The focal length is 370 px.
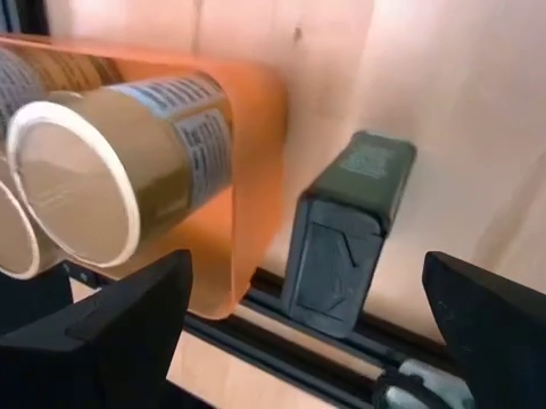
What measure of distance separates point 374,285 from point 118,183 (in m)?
0.160

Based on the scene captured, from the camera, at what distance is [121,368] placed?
0.070 meters

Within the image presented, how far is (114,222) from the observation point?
0.393 feet

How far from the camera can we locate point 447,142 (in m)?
0.169

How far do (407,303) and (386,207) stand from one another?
0.117 meters

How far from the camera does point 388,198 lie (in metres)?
0.125

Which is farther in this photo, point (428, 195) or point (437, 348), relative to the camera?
point (437, 348)

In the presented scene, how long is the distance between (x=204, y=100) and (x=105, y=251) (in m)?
0.065

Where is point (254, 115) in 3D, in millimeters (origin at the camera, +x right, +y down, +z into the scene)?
(-8, -37, 155)

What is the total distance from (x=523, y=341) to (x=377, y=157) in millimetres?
93

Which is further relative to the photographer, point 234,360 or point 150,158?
point 234,360

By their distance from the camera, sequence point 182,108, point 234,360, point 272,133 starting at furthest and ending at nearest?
point 234,360 > point 272,133 > point 182,108

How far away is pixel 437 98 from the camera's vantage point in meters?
0.164

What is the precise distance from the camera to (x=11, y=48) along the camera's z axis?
173mm

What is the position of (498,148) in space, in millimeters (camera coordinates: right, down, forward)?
(100, -25, 161)

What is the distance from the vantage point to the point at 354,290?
0.128 m

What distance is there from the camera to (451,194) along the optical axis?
0.178 meters

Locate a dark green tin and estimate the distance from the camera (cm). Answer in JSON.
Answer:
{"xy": [348, 245], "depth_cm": 12.2}
